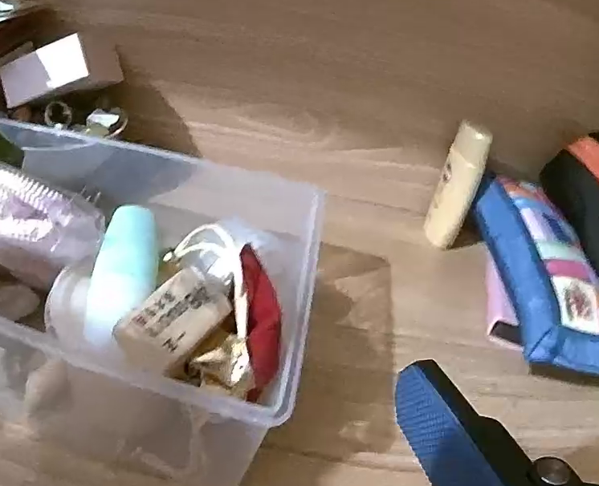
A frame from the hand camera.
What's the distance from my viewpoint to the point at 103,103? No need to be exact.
It's roughly 350 mm from the lens.
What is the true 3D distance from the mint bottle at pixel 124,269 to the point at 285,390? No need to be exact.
It comes to 76 mm.
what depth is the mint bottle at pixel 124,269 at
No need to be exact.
Estimated at 182 mm.
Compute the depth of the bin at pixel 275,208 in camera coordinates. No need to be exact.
Approximately 292 mm.
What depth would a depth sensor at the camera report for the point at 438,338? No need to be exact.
It's roughly 314 mm from the lens.
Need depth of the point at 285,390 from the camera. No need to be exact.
It's 166 mm away.
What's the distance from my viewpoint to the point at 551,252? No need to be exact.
Its depth is about 303 mm.
